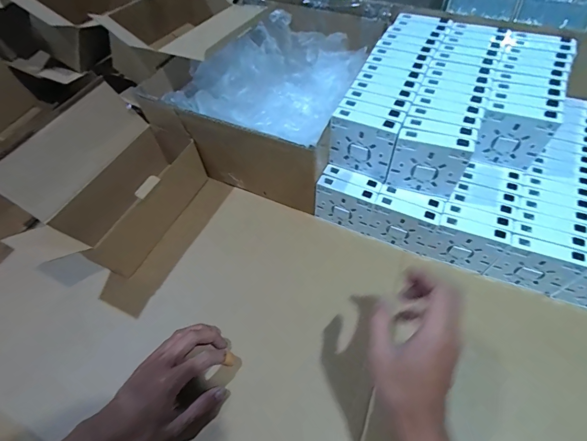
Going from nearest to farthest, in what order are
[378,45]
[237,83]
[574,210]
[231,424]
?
[231,424], [574,210], [378,45], [237,83]

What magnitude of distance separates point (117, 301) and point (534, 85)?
646 mm

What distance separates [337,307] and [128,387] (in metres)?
0.27

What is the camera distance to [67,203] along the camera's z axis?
1.498ft

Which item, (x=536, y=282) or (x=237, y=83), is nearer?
(x=536, y=282)

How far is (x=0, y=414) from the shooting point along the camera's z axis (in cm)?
40.3

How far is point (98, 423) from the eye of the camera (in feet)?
1.16

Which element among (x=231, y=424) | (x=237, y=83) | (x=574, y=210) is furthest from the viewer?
(x=237, y=83)

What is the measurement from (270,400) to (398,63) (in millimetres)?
484

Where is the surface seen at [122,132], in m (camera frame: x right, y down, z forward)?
(-0.267, -0.138, 0.513)

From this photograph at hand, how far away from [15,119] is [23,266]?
0.838ft

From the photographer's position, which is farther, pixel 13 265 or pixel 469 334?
pixel 13 265

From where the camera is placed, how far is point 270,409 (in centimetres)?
39.7

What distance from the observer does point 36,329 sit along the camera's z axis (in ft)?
1.52

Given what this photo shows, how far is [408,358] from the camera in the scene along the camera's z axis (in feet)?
0.92

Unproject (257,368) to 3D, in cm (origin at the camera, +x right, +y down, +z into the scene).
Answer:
(-4.7, 19.0, 42.2)

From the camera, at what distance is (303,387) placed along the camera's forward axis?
40.9cm

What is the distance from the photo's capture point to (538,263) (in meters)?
0.41

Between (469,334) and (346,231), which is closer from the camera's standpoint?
(469,334)

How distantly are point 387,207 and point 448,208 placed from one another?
0.08 metres

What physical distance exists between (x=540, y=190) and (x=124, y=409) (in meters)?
0.59

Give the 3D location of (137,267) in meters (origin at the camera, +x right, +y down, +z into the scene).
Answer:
(-0.239, 0.072, 0.502)

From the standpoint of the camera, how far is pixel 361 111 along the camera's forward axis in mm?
423
